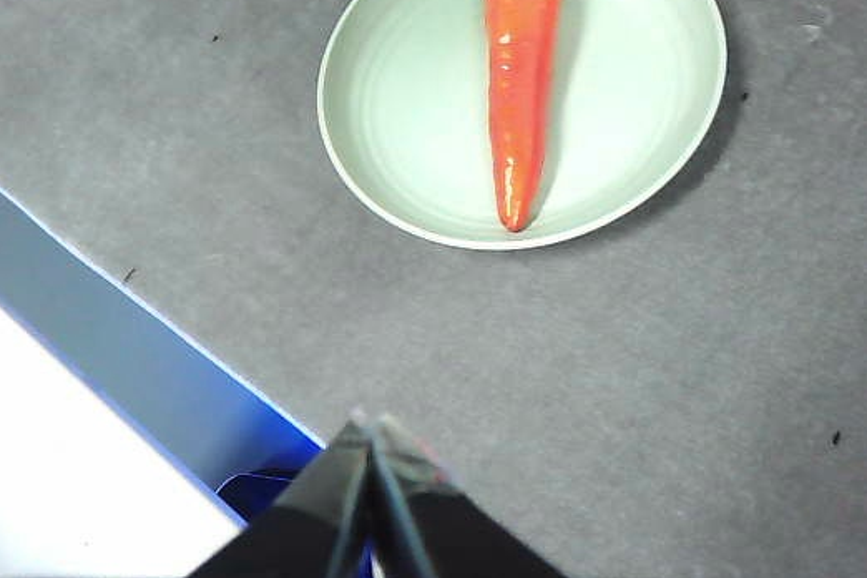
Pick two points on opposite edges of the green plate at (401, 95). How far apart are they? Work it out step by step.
Real size ~ 19.6 cm
Opposite edges: (319, 121), (725, 51)
Size in the image = sqrt((725 - 319)**2 + (121 - 51)**2) = 412 px
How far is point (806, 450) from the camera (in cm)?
30.2
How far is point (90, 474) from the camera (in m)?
0.376
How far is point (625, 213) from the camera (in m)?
0.336
